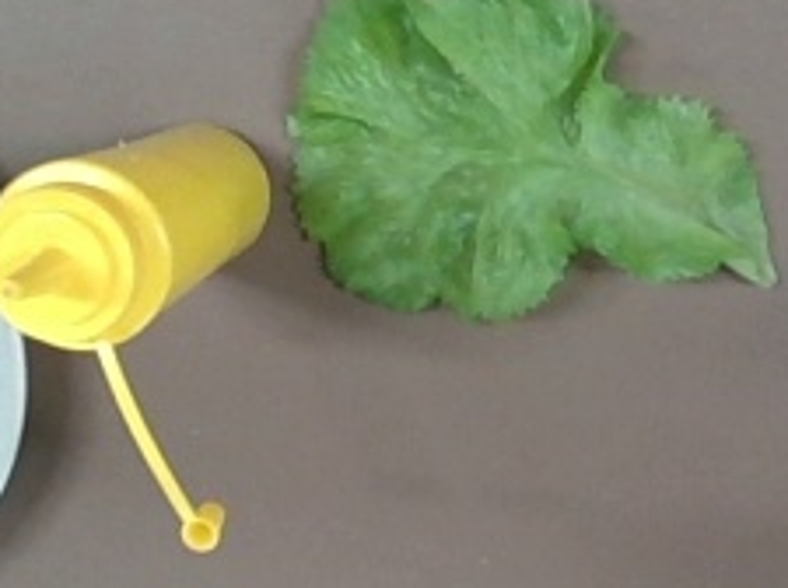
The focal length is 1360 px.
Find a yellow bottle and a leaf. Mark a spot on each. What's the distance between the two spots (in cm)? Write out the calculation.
Yellow bottle: at (103, 236), depth: about 31.9 cm
Leaf: at (474, 155), depth: about 44.4 cm
Difference in the image plane: about 9.4 cm
Depth difference = 44.4 - 31.9 = 12.5 cm
Total distance = sqrt(difference in the image plane^2 + depth difference^2) = sqrt(9.4^2 + 12.5^2) = 15.6 cm
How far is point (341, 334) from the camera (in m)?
0.47
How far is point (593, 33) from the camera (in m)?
0.43
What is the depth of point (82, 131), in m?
0.46
